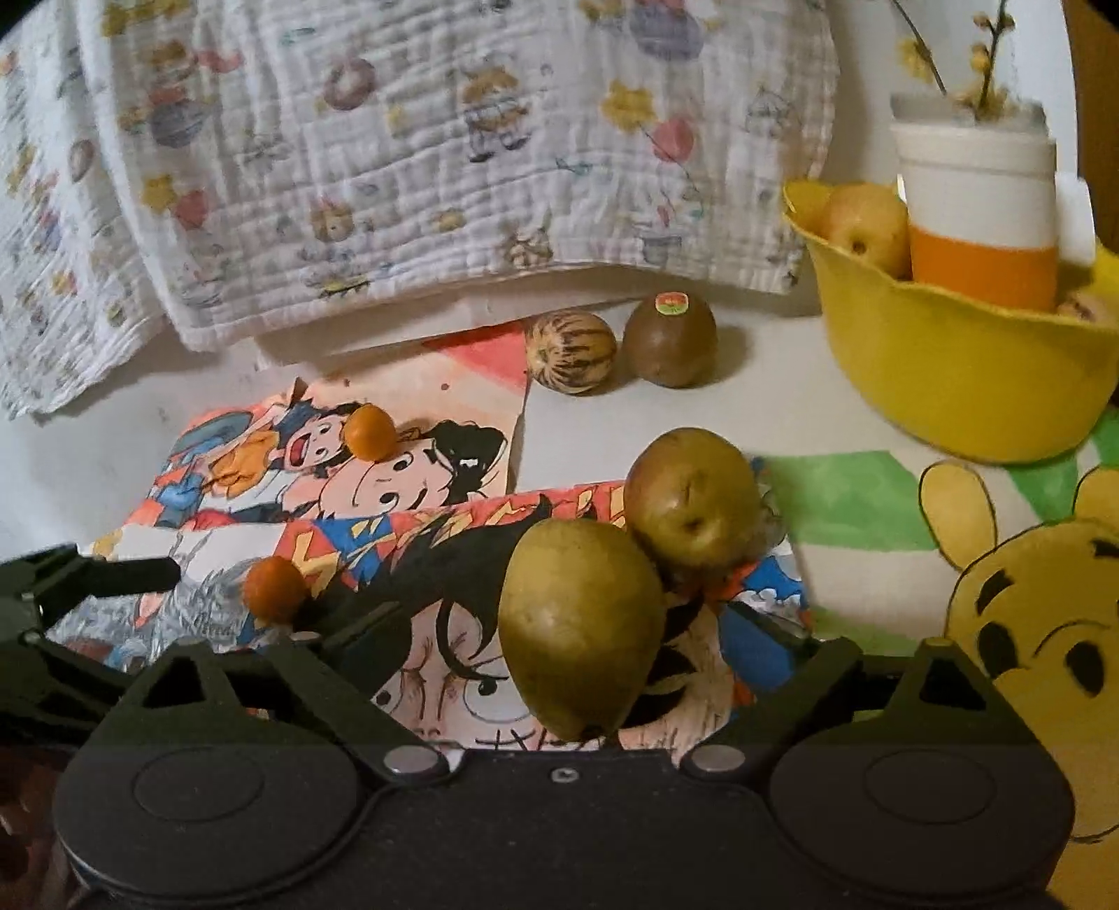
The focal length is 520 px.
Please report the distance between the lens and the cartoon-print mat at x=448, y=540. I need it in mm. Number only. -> 241
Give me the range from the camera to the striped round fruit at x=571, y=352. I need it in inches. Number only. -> 11.1
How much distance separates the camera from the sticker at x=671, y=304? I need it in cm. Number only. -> 27.4
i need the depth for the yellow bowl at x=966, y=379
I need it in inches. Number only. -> 6.3
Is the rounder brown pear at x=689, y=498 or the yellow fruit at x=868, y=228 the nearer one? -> rounder brown pear
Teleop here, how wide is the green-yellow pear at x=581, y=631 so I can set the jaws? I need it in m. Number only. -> 0.051
